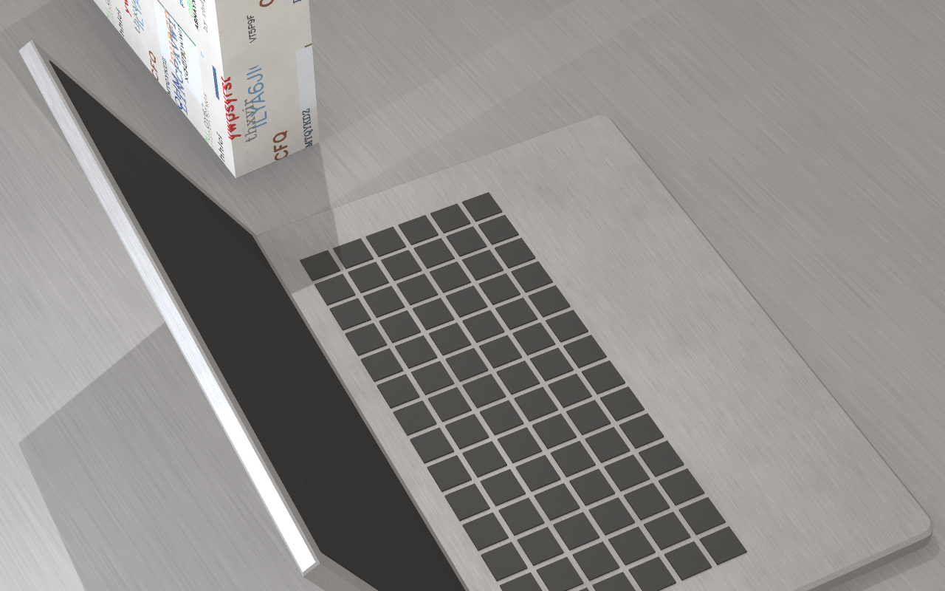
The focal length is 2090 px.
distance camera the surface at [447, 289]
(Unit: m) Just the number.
1.079
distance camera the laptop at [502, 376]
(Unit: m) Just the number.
1.039
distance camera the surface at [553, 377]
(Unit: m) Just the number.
1.039
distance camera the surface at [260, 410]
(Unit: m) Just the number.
0.840
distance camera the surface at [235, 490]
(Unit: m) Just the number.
1.008
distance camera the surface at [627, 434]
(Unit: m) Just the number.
1.015
